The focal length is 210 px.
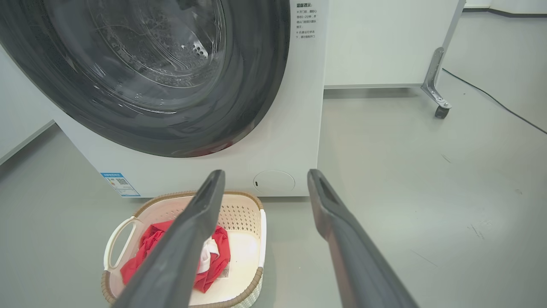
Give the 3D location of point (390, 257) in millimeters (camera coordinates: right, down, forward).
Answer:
(280, 211, 497)

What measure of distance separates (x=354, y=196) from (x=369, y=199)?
1.79 inches

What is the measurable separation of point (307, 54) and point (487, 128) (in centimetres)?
95.5

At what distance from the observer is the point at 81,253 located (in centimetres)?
55.6

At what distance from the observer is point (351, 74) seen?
3.168 feet

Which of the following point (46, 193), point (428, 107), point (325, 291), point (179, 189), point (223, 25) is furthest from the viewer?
point (428, 107)

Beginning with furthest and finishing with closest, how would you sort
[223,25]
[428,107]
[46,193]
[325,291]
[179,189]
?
[428,107]
[46,193]
[179,189]
[325,291]
[223,25]

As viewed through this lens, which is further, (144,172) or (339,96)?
(339,96)

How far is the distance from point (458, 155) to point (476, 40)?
1747 mm

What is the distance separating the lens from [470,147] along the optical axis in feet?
2.494

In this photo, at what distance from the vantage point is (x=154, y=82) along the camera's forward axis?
0.416m

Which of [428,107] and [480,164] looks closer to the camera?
[480,164]

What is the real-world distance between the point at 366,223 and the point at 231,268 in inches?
14.58

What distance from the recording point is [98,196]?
72.1cm

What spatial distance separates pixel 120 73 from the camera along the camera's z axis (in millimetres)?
409

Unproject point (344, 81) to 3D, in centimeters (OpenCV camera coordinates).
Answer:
(33.2, -42.0, 98.6)

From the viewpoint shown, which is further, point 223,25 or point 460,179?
point 460,179

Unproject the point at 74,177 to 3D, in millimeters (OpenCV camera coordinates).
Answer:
(-797, 31, 814)

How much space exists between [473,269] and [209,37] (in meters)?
0.742

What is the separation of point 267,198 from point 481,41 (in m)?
2.339

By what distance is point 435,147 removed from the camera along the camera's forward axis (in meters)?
0.775

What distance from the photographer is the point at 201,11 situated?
1.109 feet

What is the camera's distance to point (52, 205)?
711 millimetres
